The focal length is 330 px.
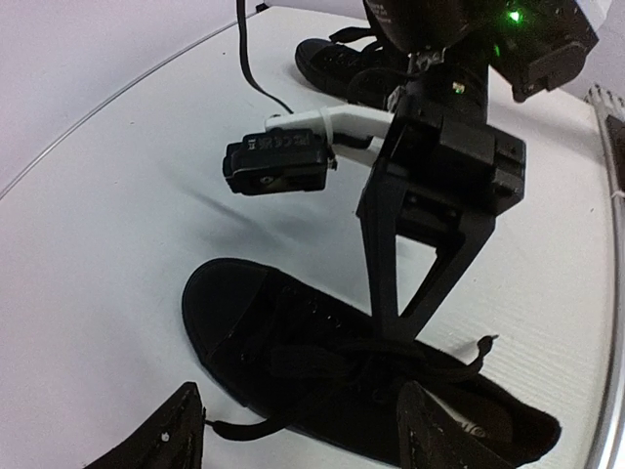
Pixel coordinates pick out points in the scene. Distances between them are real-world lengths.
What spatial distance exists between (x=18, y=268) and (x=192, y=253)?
22.0cm

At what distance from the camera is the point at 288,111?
38.4cm

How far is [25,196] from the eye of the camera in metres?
0.33

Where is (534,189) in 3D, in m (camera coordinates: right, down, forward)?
(0.252, -0.043, 0.303)

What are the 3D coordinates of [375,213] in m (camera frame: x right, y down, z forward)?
(0.033, -0.007, 0.150)

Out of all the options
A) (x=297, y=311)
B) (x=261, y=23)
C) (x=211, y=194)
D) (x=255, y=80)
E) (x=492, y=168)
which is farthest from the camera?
(x=261, y=23)

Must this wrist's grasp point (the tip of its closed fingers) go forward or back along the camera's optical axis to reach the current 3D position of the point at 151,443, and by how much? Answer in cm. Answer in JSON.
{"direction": "back", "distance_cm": 3.6}

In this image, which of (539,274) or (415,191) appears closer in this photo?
(415,191)

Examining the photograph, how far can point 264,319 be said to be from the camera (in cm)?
19.5

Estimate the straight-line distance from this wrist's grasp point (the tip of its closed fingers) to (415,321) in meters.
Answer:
0.07

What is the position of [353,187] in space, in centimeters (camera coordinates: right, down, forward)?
(4.6, -3.9, 30.9)

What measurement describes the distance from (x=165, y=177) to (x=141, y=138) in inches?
3.73

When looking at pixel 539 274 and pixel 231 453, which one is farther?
pixel 539 274

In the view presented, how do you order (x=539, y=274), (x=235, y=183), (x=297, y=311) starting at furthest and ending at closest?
(x=539, y=274), (x=297, y=311), (x=235, y=183)

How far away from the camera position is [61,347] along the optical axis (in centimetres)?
22.2

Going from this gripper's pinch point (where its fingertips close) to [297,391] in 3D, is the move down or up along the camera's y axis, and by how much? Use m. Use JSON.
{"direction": "down", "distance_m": 0.041}

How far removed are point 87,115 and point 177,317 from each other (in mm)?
408

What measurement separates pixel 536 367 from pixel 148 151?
0.44m

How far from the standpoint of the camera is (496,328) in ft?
0.73

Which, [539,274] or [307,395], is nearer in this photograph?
[307,395]

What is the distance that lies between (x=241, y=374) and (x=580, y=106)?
2.082 ft

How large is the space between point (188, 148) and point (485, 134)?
31.4cm

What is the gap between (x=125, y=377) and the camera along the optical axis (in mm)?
210

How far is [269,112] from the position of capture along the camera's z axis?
0.39m

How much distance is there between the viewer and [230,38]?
538 mm

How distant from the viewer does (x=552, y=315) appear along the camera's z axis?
222 mm

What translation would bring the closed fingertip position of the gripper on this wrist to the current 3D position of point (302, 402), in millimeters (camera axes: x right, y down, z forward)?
(-1, 47, 78)
